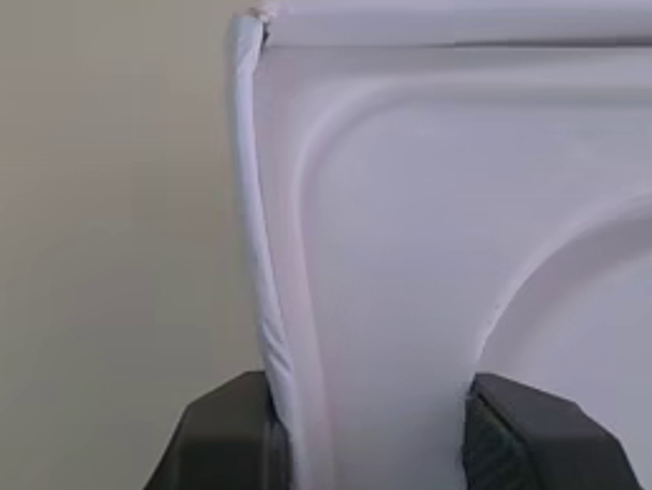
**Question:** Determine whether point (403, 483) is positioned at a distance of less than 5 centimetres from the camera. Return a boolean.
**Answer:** False

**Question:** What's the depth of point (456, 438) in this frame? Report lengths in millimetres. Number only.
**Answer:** 94

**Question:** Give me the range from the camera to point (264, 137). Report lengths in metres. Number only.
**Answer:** 0.098

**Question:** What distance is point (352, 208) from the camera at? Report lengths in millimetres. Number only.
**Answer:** 100

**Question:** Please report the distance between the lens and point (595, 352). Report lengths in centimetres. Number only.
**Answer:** 10.7

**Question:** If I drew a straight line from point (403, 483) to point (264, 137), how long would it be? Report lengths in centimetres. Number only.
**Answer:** 3.6

